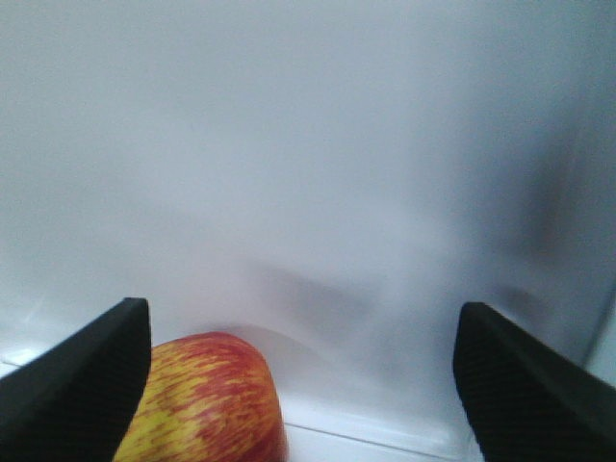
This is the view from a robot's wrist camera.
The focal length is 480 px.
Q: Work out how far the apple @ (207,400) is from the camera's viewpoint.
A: About 150mm.
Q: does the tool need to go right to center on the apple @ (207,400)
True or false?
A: False.
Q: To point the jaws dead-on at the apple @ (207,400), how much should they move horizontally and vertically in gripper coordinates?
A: 31mm left, 37mm down.
